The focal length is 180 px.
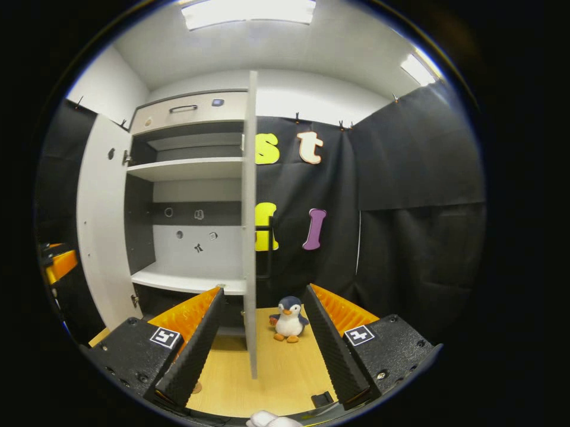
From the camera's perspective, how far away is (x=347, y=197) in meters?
1.180

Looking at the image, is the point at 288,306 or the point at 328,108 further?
the point at 328,108

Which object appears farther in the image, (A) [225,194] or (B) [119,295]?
(A) [225,194]

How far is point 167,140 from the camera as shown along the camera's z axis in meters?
0.557

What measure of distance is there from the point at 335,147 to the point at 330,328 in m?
1.281

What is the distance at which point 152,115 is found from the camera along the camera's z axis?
1.378 feet

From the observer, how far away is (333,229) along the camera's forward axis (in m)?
1.163

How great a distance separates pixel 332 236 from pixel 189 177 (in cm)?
93.4

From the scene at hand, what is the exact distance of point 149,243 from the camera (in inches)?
25.27

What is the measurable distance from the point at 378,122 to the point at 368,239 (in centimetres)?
91.2

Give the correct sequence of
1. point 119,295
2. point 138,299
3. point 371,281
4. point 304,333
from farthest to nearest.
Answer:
1. point 371,281
2. point 304,333
3. point 138,299
4. point 119,295

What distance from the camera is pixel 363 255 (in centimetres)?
114.6

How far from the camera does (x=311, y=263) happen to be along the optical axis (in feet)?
3.722

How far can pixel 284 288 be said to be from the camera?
108.7 cm

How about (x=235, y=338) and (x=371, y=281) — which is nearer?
(x=235, y=338)

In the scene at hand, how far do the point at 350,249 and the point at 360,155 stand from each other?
756 millimetres

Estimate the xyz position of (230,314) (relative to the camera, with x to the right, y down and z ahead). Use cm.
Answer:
(-19.7, 43.4, 55.8)

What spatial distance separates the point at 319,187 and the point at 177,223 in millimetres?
855

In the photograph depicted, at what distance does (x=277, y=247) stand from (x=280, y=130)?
2.814 ft

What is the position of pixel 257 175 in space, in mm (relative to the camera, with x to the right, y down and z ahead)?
(-157, -253, 1032)

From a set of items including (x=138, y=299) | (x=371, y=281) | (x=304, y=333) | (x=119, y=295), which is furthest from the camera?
(x=371, y=281)

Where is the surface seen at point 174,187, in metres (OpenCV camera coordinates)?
(-0.491, -0.144, 0.691)

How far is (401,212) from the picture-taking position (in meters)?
0.859
